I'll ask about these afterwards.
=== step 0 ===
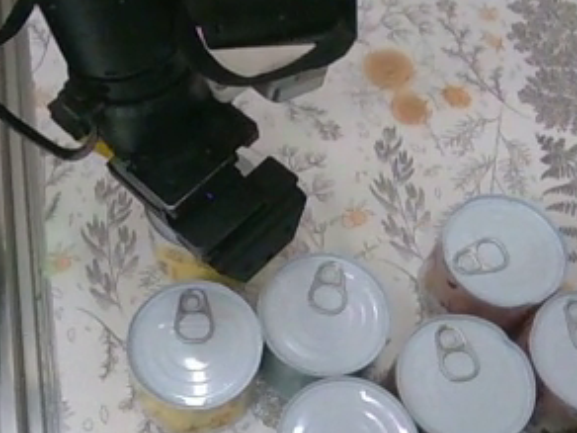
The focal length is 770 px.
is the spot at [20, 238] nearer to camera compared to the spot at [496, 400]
No
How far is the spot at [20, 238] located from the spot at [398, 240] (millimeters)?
It's about 256 millimeters.
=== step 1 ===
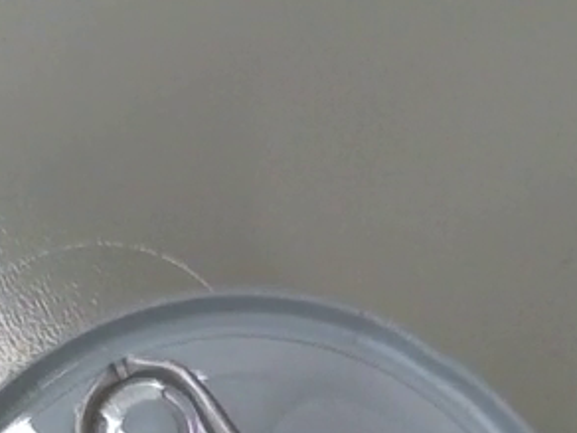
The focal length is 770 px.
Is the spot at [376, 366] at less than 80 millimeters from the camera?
No
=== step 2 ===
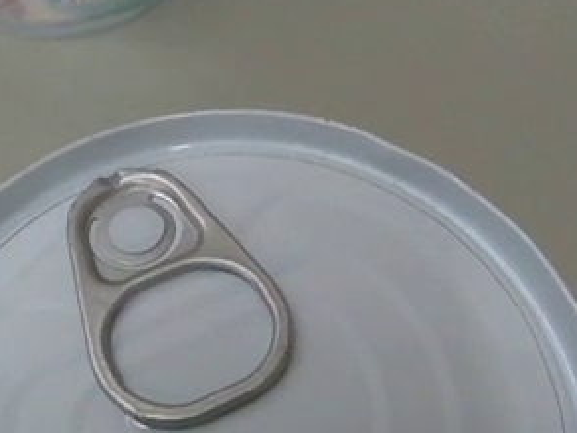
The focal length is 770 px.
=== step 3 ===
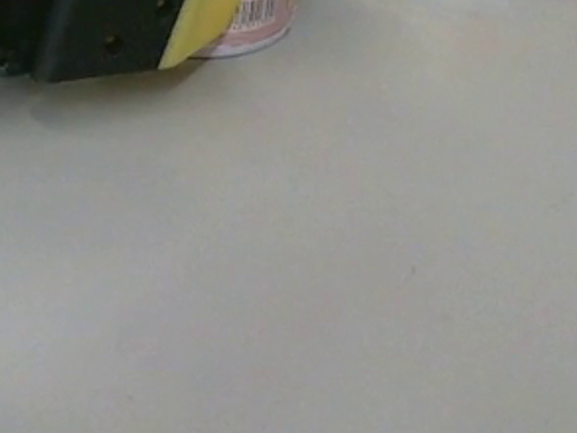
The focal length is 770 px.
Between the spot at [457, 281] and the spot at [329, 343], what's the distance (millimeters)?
roughly 40 millimeters
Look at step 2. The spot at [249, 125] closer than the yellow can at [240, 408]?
No
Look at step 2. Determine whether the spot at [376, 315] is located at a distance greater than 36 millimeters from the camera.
Yes
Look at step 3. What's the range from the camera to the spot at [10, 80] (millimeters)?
The camera is 238 millimeters from the spot at [10, 80].
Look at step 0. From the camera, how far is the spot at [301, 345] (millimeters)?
Looks like 424 millimeters.
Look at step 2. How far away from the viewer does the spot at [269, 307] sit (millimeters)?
It's 82 millimeters away.
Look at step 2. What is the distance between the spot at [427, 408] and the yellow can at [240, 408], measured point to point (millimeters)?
Around 19 millimeters, point to point.
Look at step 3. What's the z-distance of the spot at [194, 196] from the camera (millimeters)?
207 millimeters, roughly.
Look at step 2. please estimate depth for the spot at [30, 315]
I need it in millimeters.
Looks like 84 millimeters.
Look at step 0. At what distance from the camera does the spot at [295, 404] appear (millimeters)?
I'd estimate 410 millimeters.
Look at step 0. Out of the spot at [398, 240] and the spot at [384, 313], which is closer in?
The spot at [384, 313] is closer to the camera.
